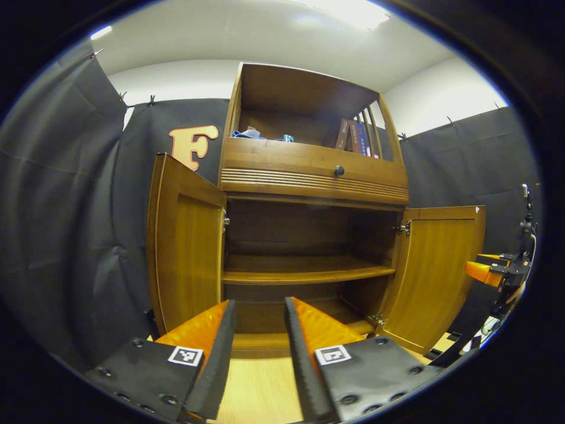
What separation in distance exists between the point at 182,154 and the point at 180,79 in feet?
2.680

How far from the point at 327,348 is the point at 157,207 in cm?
16.0

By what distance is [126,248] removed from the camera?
691 millimetres

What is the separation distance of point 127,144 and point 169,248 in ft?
3.409

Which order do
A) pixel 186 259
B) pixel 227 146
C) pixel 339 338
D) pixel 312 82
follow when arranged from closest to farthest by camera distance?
pixel 339 338, pixel 186 259, pixel 227 146, pixel 312 82

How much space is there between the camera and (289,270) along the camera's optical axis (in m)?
0.525

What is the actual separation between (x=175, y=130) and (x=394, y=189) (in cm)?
107.4

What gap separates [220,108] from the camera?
0.915 metres

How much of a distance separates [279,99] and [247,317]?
1.071 metres

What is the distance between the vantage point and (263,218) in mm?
741

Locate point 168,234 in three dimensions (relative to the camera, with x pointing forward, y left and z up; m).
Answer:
(0.149, 0.104, -0.024)

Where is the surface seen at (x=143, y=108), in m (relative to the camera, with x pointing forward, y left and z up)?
(0.763, 0.841, 0.762)

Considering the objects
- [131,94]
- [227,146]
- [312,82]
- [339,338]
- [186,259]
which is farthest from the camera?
[131,94]

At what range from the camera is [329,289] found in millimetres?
837

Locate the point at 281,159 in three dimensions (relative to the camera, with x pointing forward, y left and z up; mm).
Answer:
(427, 1, 139)

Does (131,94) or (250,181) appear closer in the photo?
(250,181)

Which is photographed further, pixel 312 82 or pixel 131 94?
pixel 131 94

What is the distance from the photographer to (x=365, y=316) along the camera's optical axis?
60.1cm

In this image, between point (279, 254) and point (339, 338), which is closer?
point (339, 338)

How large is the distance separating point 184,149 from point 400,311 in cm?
122.3

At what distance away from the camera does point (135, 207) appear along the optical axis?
0.752 meters

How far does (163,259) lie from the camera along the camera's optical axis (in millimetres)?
139

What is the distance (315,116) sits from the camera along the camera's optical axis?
2.757 ft
